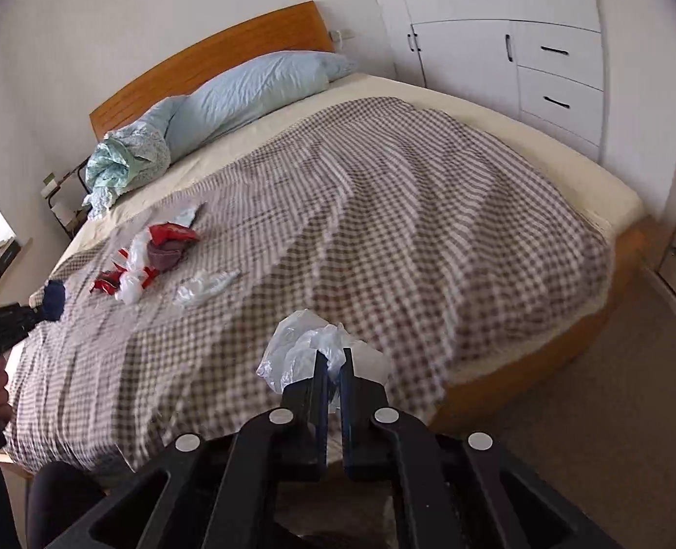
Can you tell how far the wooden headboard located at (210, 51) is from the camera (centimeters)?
142.7 centimeters
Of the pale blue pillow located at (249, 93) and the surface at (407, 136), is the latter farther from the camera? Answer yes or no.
no
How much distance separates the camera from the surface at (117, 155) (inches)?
37.6 inches
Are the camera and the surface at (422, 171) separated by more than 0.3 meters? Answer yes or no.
yes
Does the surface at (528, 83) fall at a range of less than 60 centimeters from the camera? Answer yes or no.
no
